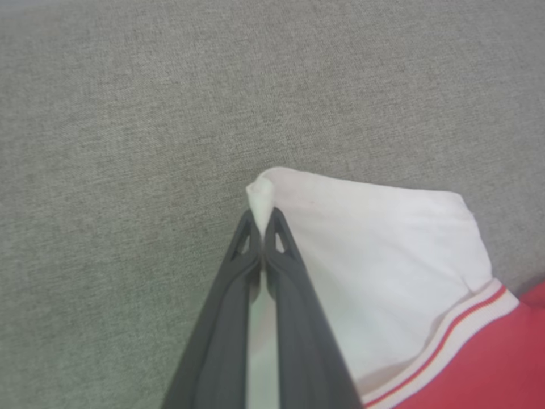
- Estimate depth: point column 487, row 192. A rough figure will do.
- 166 millimetres
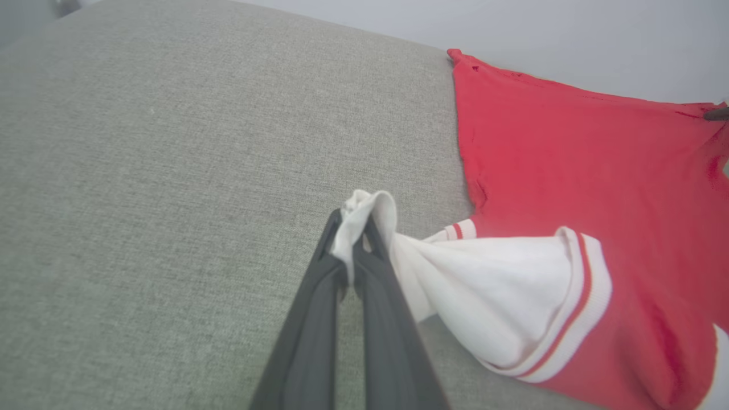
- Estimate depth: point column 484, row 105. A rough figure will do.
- 276 millimetres
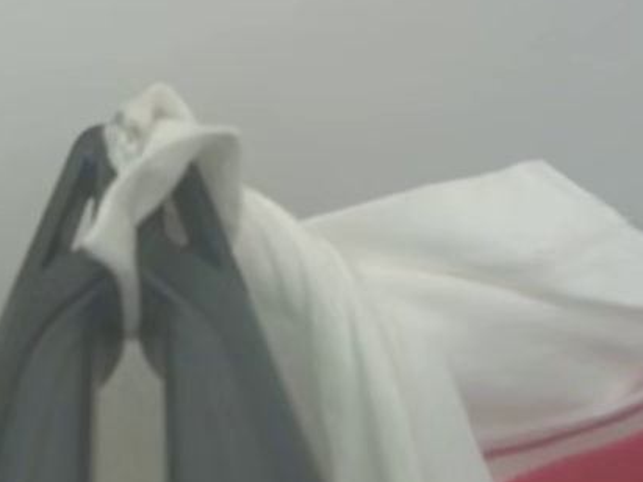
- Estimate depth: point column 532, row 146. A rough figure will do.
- 659 millimetres
